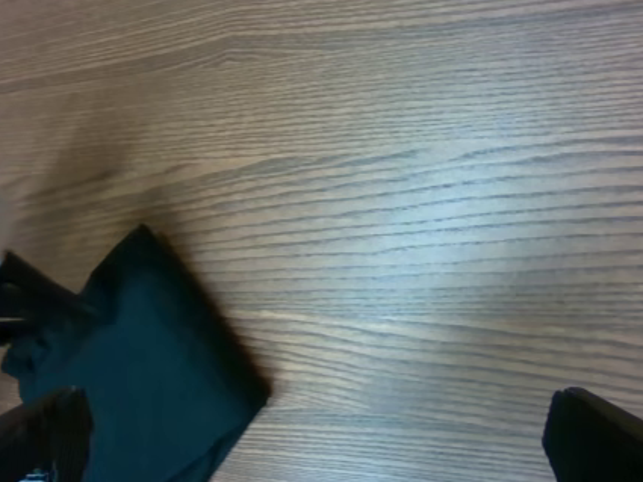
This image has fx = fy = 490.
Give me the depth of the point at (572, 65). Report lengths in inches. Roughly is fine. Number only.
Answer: 12
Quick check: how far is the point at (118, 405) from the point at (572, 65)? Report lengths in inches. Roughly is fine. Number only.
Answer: 16
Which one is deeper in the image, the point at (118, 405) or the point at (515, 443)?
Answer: point at (118, 405)
